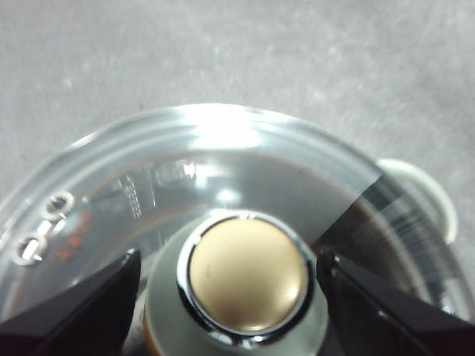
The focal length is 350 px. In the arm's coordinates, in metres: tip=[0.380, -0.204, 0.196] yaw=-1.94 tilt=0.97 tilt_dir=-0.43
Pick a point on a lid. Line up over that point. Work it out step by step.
Lid: at (164, 168)
Going straight down, the gripper lands at: (230, 260)
Offset right in the picture ≈ -0.035 m
Offset up in the picture ≈ 0.080 m
Picture right, in the arm's axes = (cos(yaw), sin(yaw)) = (cos(-1.94), sin(-1.94)) = (-0.361, -0.933)
Picture up, in the arm's axes = (-sin(yaw), cos(yaw)) = (0.933, -0.361)
Move = offset right × picture right + offset up × picture up = -0.035 × (-0.361, -0.933) + 0.080 × (0.933, -0.361) = (0.087, 0.004) m
New position = tip + move = (0.380, -0.204) + (0.087, 0.004) = (0.467, -0.200) m
Length of the move = √(0.087² + 0.004²) = 0.087 m
Lined up before moving (within 0.02 m)? 0.087 ≥ 0.02, so no
